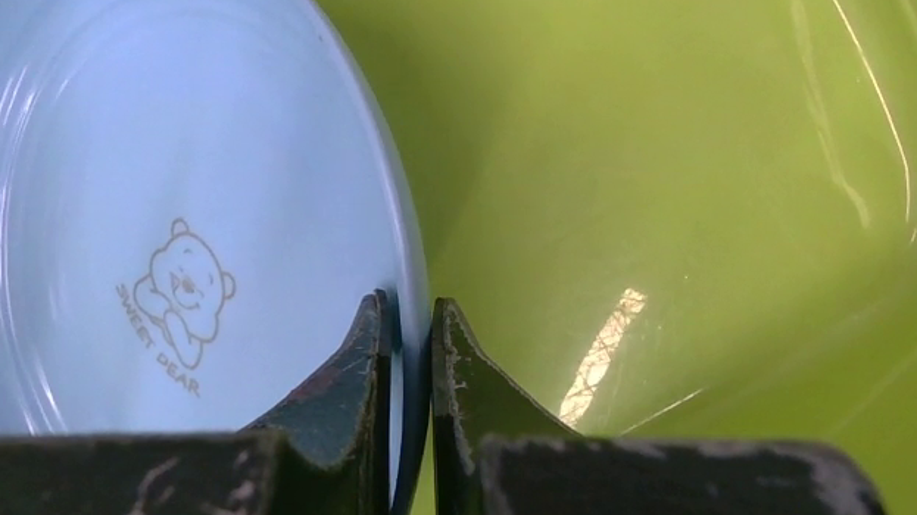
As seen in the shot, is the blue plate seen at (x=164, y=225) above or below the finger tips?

above

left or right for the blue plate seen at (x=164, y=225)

left

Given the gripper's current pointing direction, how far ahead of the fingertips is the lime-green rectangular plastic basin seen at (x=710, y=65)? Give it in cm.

about 9.1cm

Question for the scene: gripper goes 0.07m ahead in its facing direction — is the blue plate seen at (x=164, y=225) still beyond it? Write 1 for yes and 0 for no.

0

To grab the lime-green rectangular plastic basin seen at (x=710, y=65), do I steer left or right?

right

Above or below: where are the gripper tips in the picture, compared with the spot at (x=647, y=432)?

above

